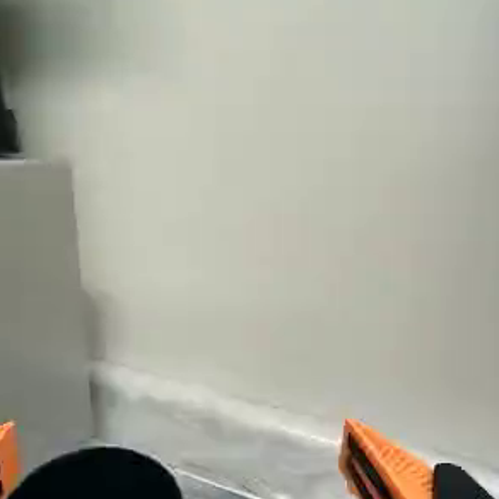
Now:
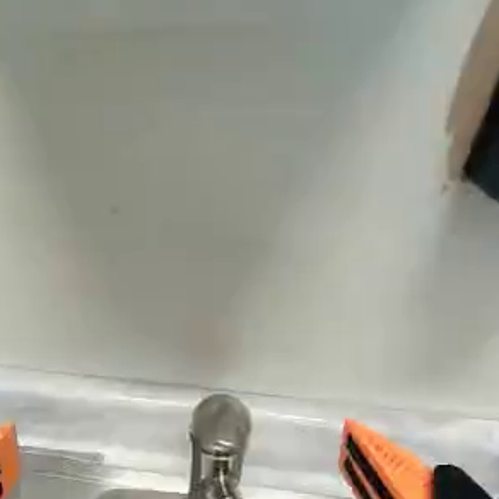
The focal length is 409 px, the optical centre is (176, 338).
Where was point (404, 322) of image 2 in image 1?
out of view
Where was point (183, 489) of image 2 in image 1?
out of view
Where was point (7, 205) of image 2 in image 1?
[452, 208]
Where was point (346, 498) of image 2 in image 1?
out of view
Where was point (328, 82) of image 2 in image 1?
out of view
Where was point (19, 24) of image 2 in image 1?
out of view
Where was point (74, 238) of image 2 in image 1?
out of view
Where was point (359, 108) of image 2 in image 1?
out of view
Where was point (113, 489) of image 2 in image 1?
out of view
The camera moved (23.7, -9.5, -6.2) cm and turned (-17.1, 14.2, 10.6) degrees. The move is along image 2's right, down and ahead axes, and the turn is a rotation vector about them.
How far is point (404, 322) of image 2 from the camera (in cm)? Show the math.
Same point in image 1: out of view, so can't triangulate
Estimated depth ~ 35.8 cm
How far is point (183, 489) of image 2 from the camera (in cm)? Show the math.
Same point in image 1: out of view, so can't triangulate
Estimated depth ~ 45.9 cm
